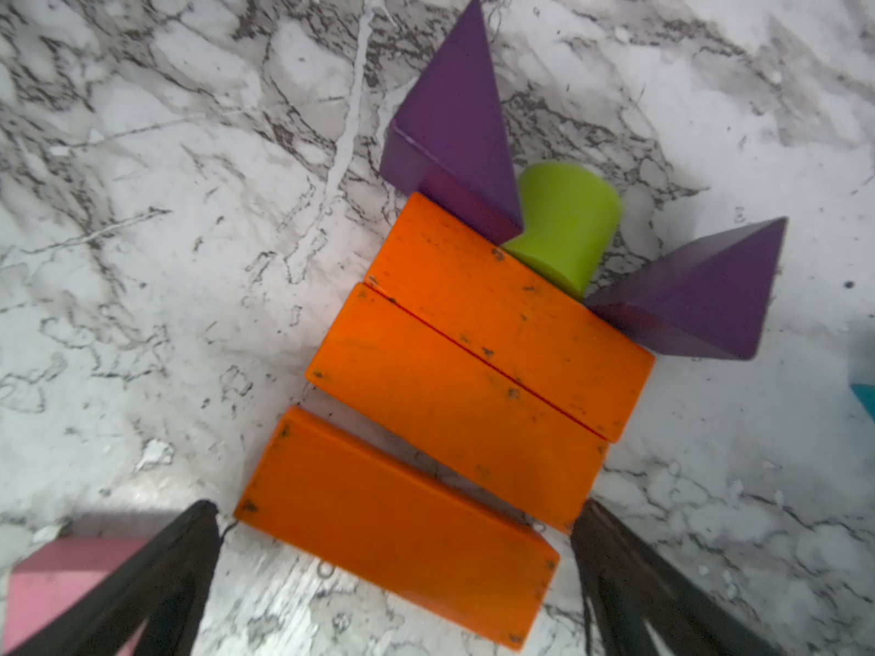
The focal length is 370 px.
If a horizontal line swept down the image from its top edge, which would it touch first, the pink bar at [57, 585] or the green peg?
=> The green peg.
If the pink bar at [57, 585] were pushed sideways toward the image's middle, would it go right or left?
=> Right.
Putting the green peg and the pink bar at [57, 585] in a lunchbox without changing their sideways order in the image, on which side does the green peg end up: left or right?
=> Right.
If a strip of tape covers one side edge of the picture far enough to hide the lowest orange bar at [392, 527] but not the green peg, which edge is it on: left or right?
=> Left.
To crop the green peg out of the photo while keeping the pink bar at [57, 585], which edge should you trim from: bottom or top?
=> Top.
